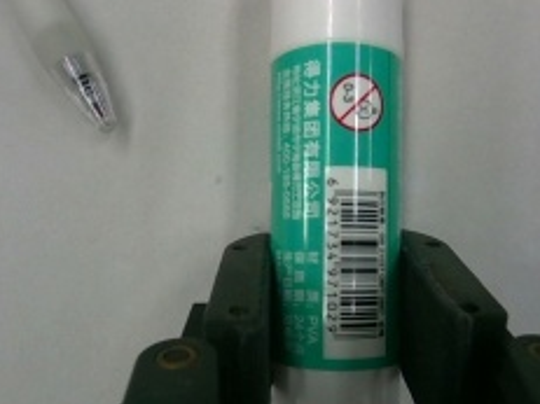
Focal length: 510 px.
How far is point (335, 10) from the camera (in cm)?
7.9
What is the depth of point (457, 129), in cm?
11.3
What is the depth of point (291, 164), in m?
0.083
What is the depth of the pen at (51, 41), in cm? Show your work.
Actual size ≈ 1.1 cm
Edge pixels: (36, 50), (78, 25)
Size in pixels = √((78 - 36)² + (50 - 25)²) = 49 px
Distance from the camera = focal length · actual size / size in pixels = 510 · 1.1 / 49 = 11.4 cm
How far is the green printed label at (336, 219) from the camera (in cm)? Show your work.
Actual size ≈ 5.1 cm
Edge pixels: (336, 43), (336, 367)
Size in pixels = 367 - 43 = 324 px
Distance from the camera = focal length · actual size / size in pixels = 510 · 5.1 / 324 = 8.0 cm
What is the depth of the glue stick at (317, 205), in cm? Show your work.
Actual size ≈ 2.1 cm
Edge pixels: (272, 205), (398, 205)
Size in pixels = 398 - 272 = 126 px
Distance from the camera = focal length · actual size / size in pixels = 510 · 2.1 / 126 = 8.5 cm
